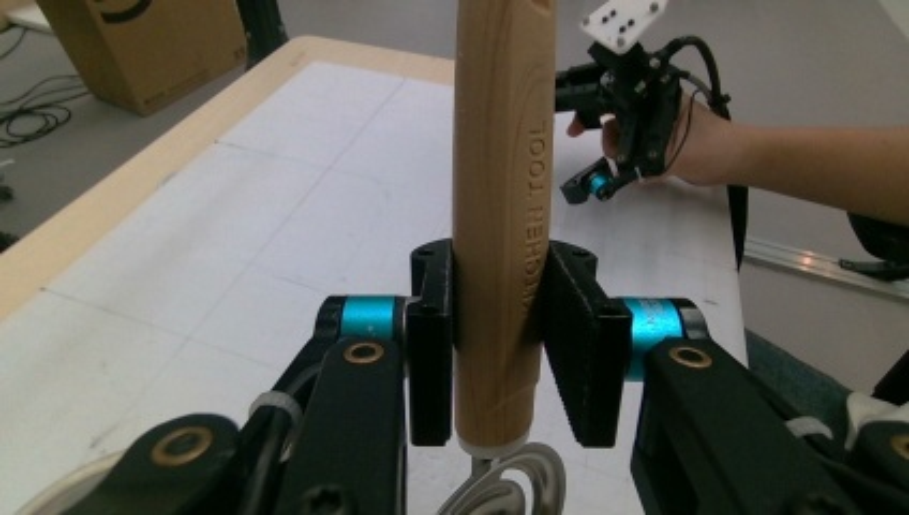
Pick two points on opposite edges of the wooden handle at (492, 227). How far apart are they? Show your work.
Real size ≈ 1.9 cm
Edges: (452, 227), (547, 229)
Apparent size = √((547 - 452)² + (229 - 227)²) = 95 px
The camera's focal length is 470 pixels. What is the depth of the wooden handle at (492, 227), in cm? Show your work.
Distance from the camera = focal length · real size / apparent size = 470 · 1.9 / 95 = 9.4 cm
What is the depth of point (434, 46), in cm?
213.2
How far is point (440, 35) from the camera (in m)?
2.23
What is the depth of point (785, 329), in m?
1.10
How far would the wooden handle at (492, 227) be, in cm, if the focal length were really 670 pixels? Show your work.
Distance from the camera = focal length · real size / apparent size = 670 · 1.9 / 95 = 13.4 cm
